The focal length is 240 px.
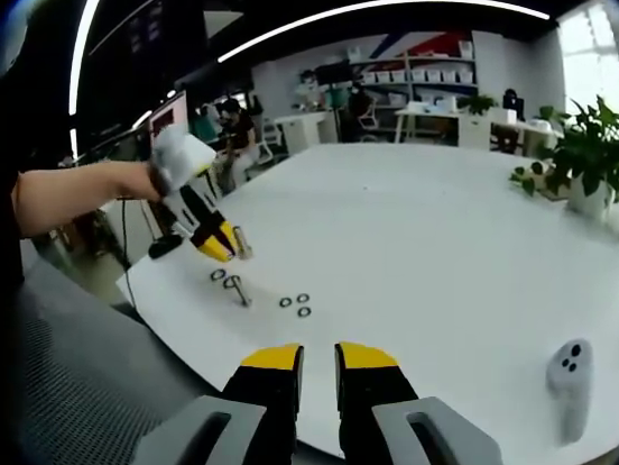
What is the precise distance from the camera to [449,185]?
0.58 meters

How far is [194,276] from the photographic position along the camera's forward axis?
0.45m

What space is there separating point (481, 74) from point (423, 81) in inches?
52.87

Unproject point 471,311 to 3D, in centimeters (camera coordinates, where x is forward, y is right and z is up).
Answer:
(25.4, 22.2, -10.7)

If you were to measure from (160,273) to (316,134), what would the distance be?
3689 mm

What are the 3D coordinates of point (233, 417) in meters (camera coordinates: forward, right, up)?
(0.050, -0.022, -0.053)

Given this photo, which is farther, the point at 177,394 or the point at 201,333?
the point at 201,333

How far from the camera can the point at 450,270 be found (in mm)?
330

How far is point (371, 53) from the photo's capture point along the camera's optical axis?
13.532ft

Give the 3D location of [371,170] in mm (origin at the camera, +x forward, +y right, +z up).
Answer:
(779, 215, 216)

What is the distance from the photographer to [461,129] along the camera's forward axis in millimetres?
2181

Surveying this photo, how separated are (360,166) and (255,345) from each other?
2.349ft

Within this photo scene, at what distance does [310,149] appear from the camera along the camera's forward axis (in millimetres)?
1228

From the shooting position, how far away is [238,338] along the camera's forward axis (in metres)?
0.30

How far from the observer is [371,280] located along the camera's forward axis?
0.35m

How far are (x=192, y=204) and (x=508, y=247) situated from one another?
55.0 centimetres

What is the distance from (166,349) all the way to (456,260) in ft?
1.66

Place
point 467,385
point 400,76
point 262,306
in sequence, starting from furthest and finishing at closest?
1. point 400,76
2. point 262,306
3. point 467,385

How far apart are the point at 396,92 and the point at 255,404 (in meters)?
5.56

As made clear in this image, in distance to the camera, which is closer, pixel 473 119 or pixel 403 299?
pixel 403 299

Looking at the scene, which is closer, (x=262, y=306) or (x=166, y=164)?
(x=166, y=164)

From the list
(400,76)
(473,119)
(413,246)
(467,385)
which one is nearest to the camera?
(467,385)

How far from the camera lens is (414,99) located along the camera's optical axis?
413.3cm
